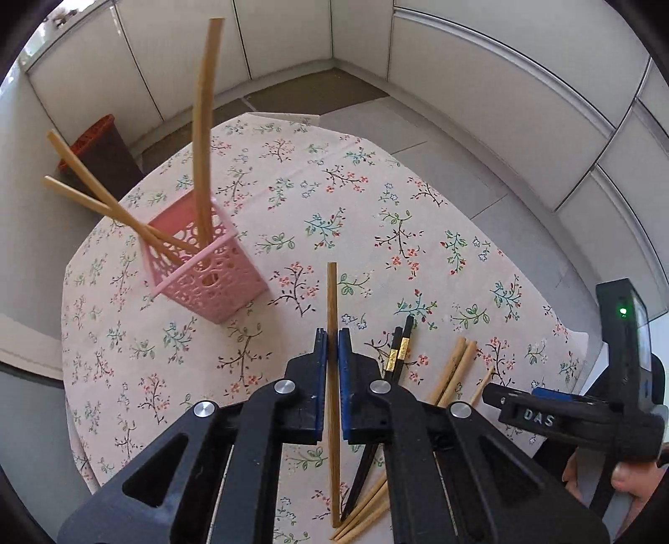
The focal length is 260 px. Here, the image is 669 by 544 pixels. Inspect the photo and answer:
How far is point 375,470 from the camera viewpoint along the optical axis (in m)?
0.179

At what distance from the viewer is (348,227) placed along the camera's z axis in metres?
0.279

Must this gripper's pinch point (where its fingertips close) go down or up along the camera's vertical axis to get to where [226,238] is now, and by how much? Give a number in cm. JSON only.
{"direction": "up", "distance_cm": 5.8}

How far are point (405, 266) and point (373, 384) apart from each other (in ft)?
0.649

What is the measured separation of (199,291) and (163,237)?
0.059 meters

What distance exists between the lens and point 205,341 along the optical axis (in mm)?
232

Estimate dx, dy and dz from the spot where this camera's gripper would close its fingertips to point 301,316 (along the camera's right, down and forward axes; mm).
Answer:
(-31, 5, 111)

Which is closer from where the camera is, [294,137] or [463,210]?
[294,137]

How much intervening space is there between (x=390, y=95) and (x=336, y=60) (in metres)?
0.384

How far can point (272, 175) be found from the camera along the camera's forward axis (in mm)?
320

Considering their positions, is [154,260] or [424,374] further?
[424,374]

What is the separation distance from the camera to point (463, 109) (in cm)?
59.0

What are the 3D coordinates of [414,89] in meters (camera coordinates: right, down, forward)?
(0.279, -0.641, 0.698)

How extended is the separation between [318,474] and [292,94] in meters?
1.167

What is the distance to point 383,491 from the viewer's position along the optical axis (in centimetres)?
16.5

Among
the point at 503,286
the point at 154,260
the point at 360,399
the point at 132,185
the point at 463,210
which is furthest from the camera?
the point at 132,185

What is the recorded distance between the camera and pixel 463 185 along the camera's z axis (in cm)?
64.7

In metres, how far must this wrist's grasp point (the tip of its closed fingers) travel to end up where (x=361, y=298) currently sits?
0.119

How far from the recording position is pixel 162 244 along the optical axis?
0.586 feet

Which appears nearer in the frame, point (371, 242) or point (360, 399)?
point (360, 399)

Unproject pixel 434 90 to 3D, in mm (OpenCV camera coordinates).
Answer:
(322, -590, 631)

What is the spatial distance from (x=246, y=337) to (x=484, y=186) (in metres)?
0.747

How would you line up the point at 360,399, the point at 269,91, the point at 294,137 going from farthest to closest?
the point at 269,91, the point at 294,137, the point at 360,399

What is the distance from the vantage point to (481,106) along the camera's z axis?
1.724ft

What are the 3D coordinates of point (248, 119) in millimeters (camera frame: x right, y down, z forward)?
(-145, -259, 362)

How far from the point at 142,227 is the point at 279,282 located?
14.3 centimetres

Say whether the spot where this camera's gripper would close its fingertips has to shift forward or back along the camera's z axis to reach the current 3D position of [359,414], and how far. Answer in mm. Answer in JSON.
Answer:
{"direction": "back", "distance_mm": 65}
